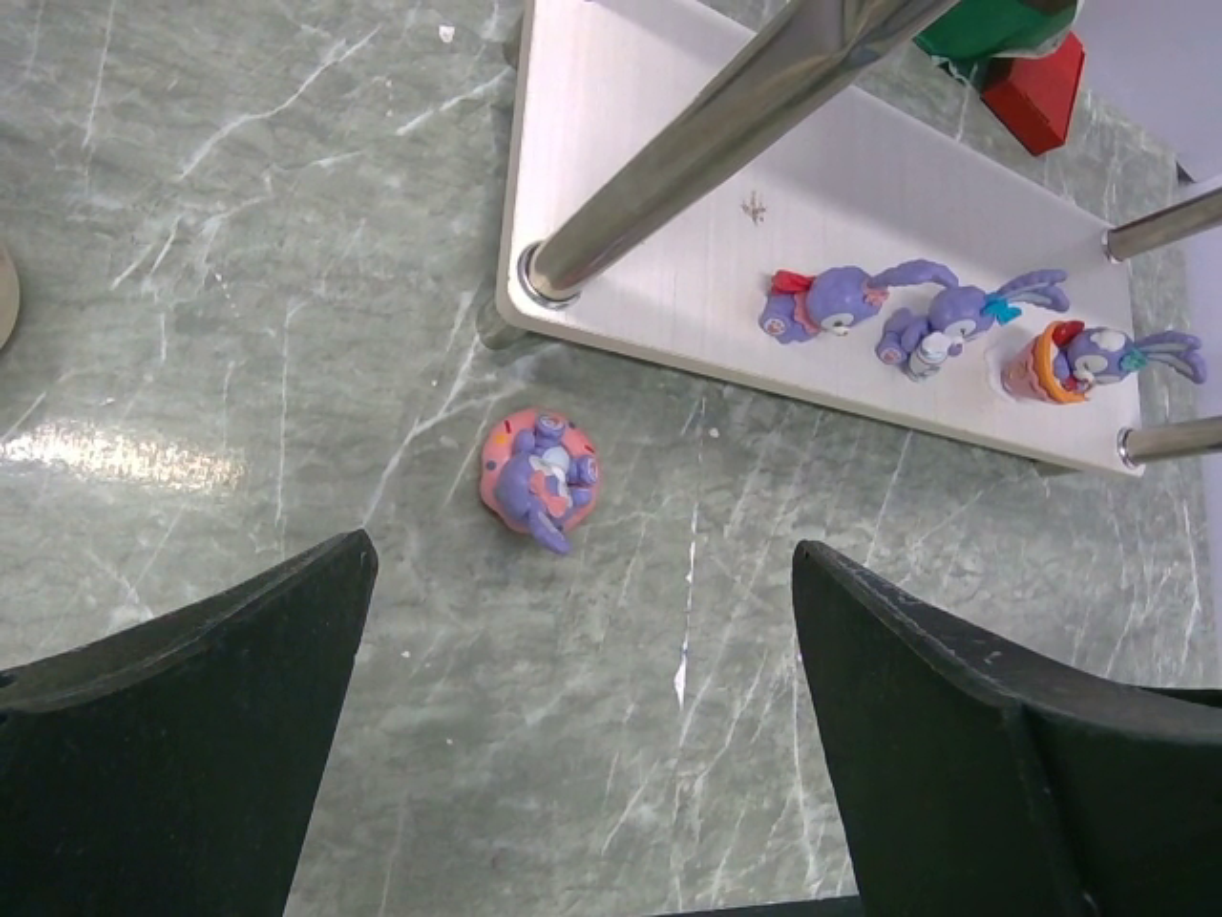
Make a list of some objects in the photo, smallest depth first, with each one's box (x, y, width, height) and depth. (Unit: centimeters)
purple rabbit figurine: [479, 409, 122, 145]; 32.4 cm
purple rabbit figurine: [758, 260, 199, 84]; 36.4 cm
purple rabbit figurine: [876, 269, 193, 96]; 38.2 cm
purple rabbit figurine: [1052, 327, 155, 65]; 40.7 cm
red box: [981, 32, 104, 125]; 61.6 cm

